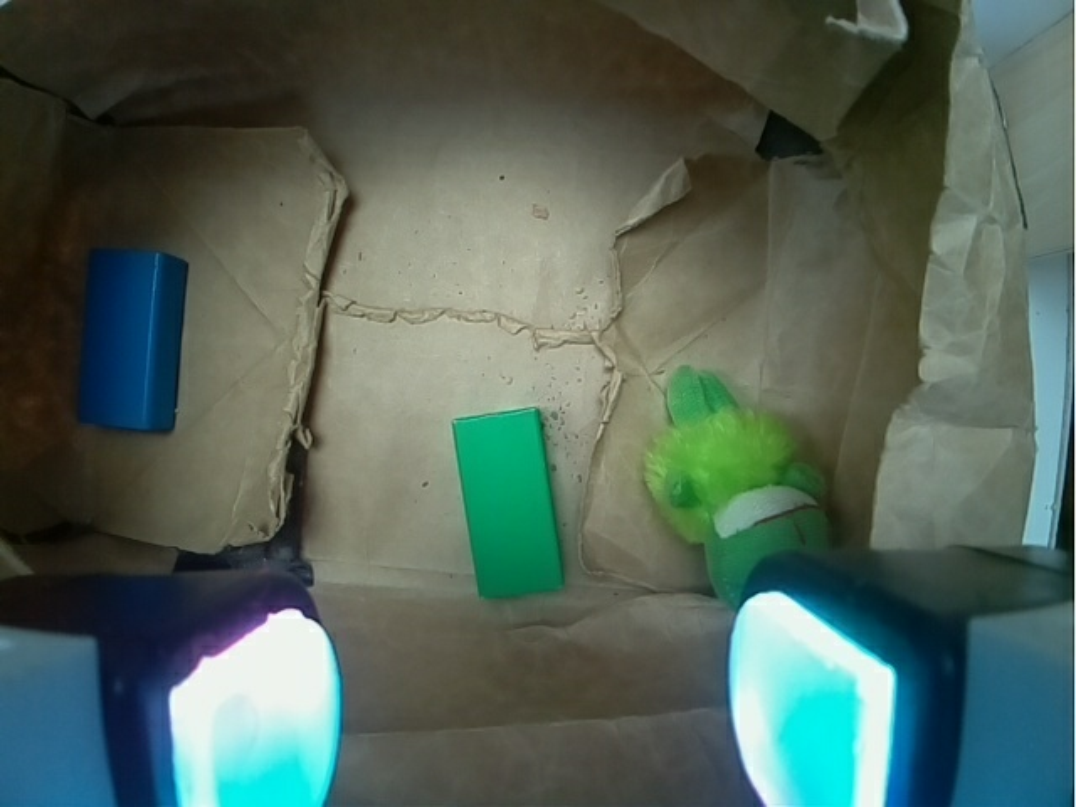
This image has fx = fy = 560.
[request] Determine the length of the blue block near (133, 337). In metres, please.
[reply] approx. 0.065 m
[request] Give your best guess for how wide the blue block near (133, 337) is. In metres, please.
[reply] approx. 0.035 m
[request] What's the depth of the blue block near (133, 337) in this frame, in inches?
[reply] approx. 7.5 in
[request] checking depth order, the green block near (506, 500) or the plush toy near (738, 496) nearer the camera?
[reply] the plush toy
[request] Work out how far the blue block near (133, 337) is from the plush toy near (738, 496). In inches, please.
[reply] approx. 8.2 in
